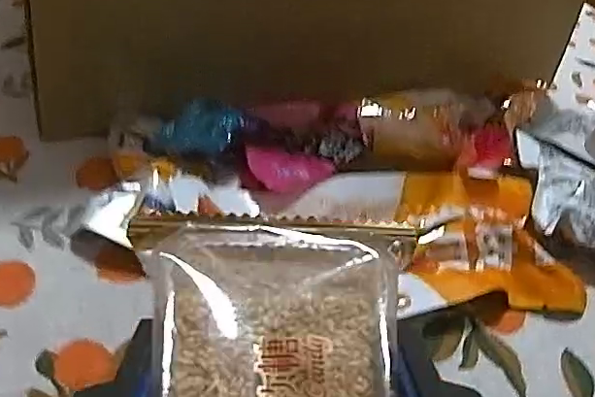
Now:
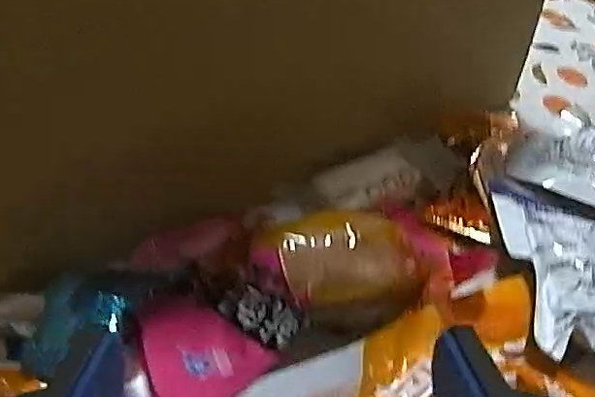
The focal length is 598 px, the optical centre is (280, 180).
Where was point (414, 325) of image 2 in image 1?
[443, 183]
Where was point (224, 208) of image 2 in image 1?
[316, 99]
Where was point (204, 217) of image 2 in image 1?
[300, 102]
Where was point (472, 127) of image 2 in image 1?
[510, 88]
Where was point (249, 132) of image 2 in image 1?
[347, 41]
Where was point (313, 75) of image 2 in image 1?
[397, 10]
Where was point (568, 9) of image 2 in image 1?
out of view
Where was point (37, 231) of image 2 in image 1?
[184, 71]
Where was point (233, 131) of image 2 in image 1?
[336, 36]
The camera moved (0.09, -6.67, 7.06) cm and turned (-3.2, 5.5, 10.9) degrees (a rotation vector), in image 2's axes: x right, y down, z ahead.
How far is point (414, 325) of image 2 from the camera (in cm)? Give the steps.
Same point in image 1: (443, 183)
Lens distortion: small
Without the rotation = (443, 183) rotated by (3.2, -5.5, -10.9) degrees = (378, 125)
Parallax in y = 125 - 325 = -200 px
Pixels from centre = 125 - 180 = -55 px
Depth = (focal length * move down - pixels from centre * move ahead) / parallax = (598 * (-6.67) - (-55) * 7.06) / (-200) = (-3988.66 - (-388.3)) / (-200) = -3600.36 / (-200) = 18.0 cm
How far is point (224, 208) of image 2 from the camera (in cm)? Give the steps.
Same point in image 1: (316, 99)
Lens distortion: small
Without the rotation = (316, 99) rotated by (3.2, -5.5, -10.9) degrees = (240, 65)
Parallax in y = 65 - 208 = -143 px
Pixels from centre = 65 - 180 = -115 px
Depth = (focal length * move down - pixels from centre * move ahead) / parallax = (598 * (-6.67) - (-115) * 7.06) / (-143) = (-3988.66 - (-811.9)) / (-143) = -3176.76 / (-143) = 22.2 cm
